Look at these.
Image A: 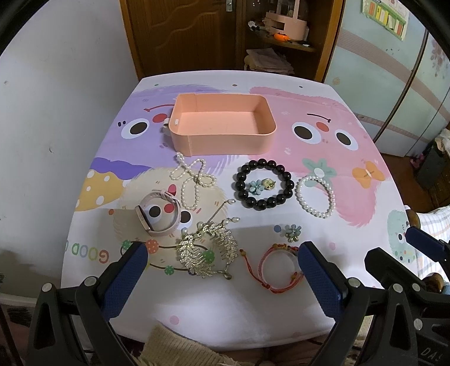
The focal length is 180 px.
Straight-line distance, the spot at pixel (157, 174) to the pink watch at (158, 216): 0.07m.
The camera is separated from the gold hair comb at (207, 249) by 0.22m.
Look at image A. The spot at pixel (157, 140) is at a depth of 0.32m.
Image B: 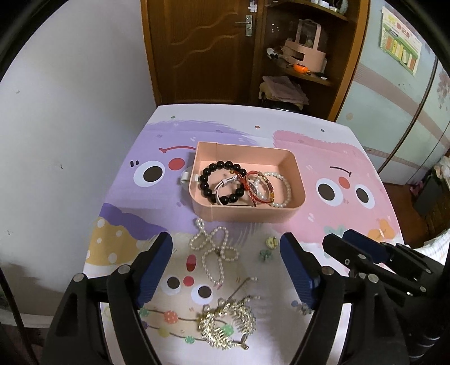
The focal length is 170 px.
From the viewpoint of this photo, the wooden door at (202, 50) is 1.01m away.
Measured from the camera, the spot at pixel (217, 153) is 0.32m away.
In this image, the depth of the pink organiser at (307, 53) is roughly 0.62m.
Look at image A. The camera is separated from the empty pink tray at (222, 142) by 0.28m.
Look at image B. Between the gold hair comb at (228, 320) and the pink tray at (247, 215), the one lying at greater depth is the pink tray.
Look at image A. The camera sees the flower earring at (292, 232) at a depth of 0.23m.
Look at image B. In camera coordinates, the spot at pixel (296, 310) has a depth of 0.19m.
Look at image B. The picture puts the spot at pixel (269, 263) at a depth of 0.23m.
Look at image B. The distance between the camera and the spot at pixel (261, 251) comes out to 0.24m.
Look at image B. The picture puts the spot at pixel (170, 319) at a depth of 0.18m.
